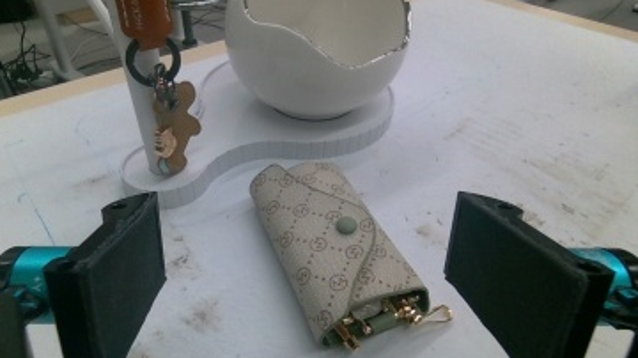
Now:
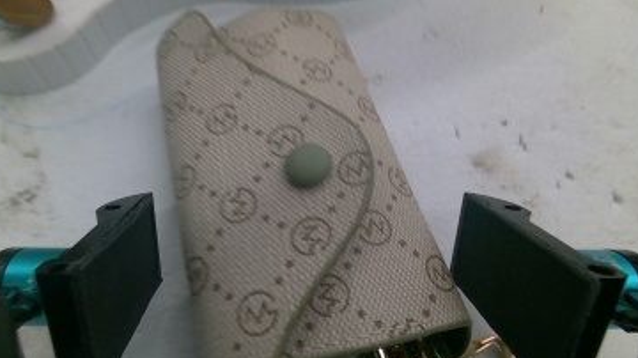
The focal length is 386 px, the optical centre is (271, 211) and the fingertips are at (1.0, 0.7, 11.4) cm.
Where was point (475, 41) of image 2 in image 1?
[407, 175]
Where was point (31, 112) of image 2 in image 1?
[172, 217]
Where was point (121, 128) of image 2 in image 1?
[227, 223]
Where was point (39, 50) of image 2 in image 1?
[184, 184]
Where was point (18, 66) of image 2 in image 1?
[170, 193]
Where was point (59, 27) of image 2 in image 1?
[188, 172]
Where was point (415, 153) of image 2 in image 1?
[387, 228]
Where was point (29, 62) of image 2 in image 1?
[176, 191]
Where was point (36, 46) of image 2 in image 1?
[180, 182]
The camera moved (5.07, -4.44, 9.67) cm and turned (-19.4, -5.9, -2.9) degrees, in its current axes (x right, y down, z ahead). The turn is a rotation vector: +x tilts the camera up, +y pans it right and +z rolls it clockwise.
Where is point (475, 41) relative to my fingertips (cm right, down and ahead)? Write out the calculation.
Same point in image 1: (407, 175)
Lens distortion: small
Corrected for the turn = (407, 175) rotated by (19.4, 5.9, 2.9) degrees = (475, 37)
Parallax in y = 37 − 41 = -4 px, too small to triangulate
Depth by eye ≈ 14.4 cm
Right of the camera = (x − centre x) × depth / focal length = (475 − 271) × 14.4 / 386 = 7.6 cm
Down from the camera = (y − centre y) × depth / focal length = (41 − 211) × 14.4 / 386 = -6.3 cm
Offset = (right, down, depth) − fingertips = (7.6, -6.3, 14.4) − (1.0, 0.7, 11.4) = (6.6, -7.0, 3.0) cm
Between the fingers? no
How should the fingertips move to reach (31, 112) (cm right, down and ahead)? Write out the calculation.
Same point in image 1: (172, 217)
Lens distortion: small
Corrected for the turn = (172, 217) rotated by (19.4, 5.9, 2.9) degrees = (213, 79)
Parallax in x = 213 − 31 = 182 px
Pixels from centre = 213 − 271 = -58 px
Depth = (focal length × move right − pixels from centre × move ahead) / parallax = (386 × 5.07 − (-58) × 9.67) / 182 = (1957.02 − (-560.86)) / 182 = 2517.88 / 182 = 13.8 cm
Right of the camera = (x − centre x) × depth / focal length = (31 − 271) × 13.8 / 386 = -8.6 cm
Down from the camera = (y − centre y) × depth / focal length = (112 − 211) × 13.8 / 386 = -3.5 cm
Offset = (right, down, depth) − fingertips = (-8.6, -3.5, 13.8) − (1.0, 0.7, 11.4) = (-9.6, -4.2, 2.4) cm
Between the fingers? no
